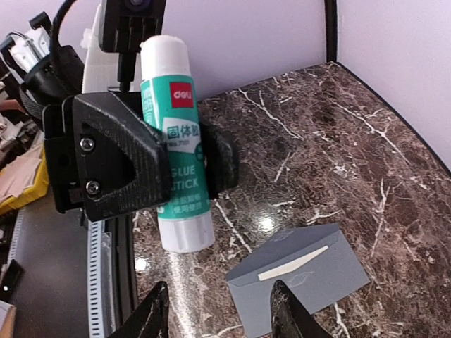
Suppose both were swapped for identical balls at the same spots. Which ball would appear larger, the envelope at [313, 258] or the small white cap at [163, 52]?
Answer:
The small white cap.
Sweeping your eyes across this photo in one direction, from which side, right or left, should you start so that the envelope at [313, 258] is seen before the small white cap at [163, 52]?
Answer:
Right.
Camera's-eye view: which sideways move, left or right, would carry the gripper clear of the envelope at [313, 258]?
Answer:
Left.
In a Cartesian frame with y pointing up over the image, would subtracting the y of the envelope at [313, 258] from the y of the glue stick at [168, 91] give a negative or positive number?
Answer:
Positive.
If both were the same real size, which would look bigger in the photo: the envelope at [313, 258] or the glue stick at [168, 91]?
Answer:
The glue stick.
